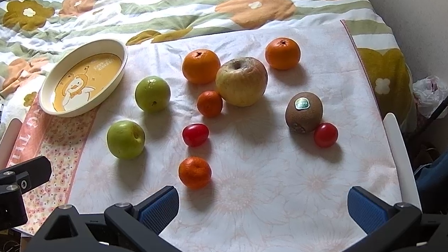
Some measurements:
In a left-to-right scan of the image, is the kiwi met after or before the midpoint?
After
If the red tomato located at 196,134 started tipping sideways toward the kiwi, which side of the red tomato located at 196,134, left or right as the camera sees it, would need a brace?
Right
